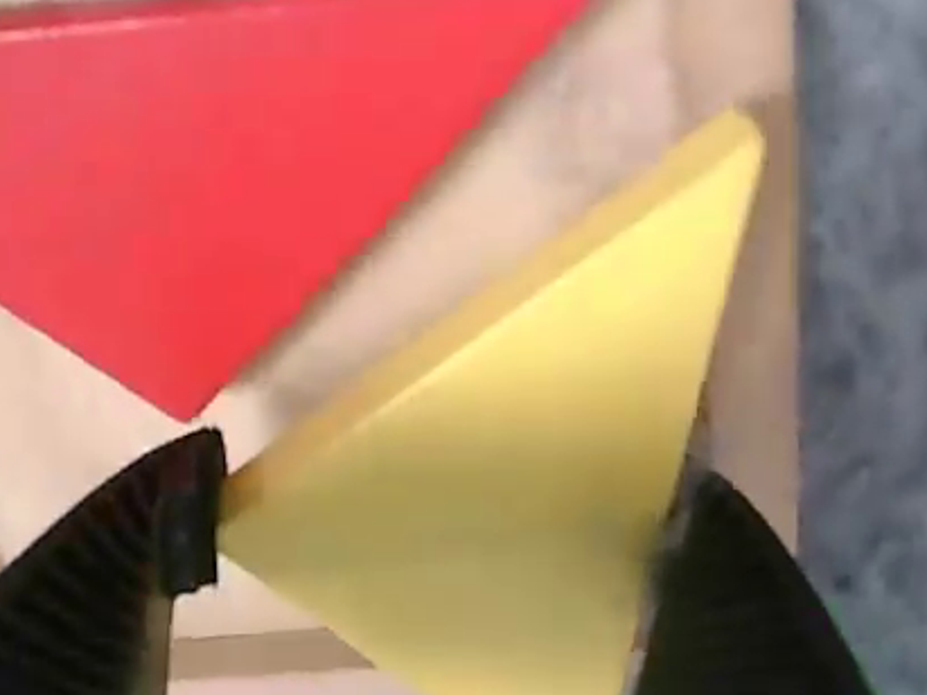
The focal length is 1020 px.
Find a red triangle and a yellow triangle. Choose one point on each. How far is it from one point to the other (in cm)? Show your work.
Red triangle: pixel (152, 172), depth: about 11.0 cm
Yellow triangle: pixel (463, 513), depth: about 10.8 cm
Gap in the image plane: about 4.9 cm
Depth gap = 11.0 - 10.8 = 0.2 cm
Distance = sqrt(gap in the image plane^2 + depth gap^2) = sqrt(4.9^2 + 0.2^2) = 4.9 cm
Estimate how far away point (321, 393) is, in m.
0.13
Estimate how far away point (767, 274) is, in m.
0.11
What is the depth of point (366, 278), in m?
0.12
